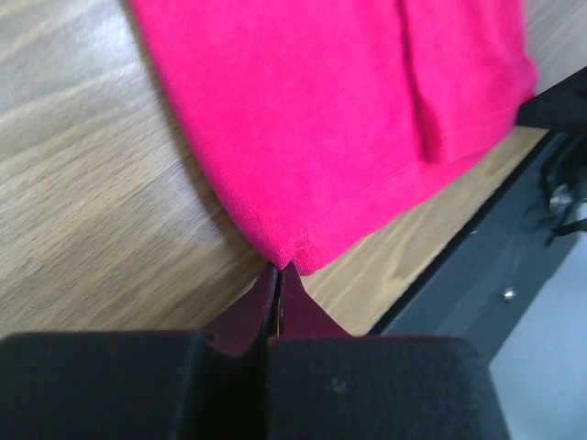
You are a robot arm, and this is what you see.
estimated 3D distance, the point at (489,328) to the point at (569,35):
24.5 cm
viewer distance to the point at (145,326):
13.6 cm
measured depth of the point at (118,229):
12.5 cm
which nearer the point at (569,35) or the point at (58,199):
The point at (58,199)
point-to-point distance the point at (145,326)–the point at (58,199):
5.5 cm
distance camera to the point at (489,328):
28.9 cm
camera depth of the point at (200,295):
14.7 cm
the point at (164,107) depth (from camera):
12.7 cm
